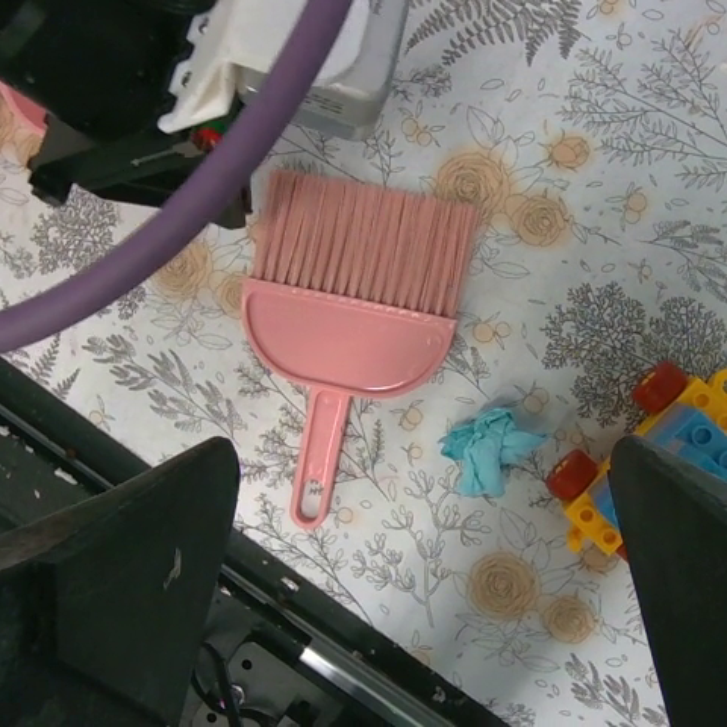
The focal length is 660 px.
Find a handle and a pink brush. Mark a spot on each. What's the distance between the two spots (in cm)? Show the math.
Handle: at (329, 402), depth: about 36.8 cm
Pink brush: at (352, 291), depth: about 36.0 cm
Offset in the image plane: about 6.2 cm
Depth offset = 36.8 - 36.0 = 0.8 cm
Total distance = sqrt(offset in the image plane^2 + depth offset^2) = sqrt(6.2^2 + 0.8^2) = 6.3 cm
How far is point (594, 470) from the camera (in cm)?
34.0
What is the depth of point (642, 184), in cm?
34.8
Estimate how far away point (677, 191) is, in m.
0.346
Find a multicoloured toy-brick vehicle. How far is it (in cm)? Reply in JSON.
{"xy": [695, 423], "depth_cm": 28.7}
